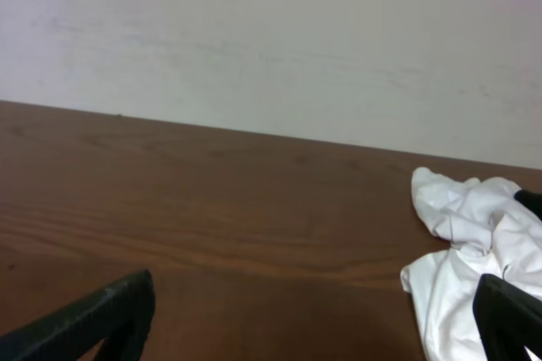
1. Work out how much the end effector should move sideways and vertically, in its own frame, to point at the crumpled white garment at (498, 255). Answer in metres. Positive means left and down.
(-0.194, 0.145)
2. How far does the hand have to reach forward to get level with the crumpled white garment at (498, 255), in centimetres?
20.9
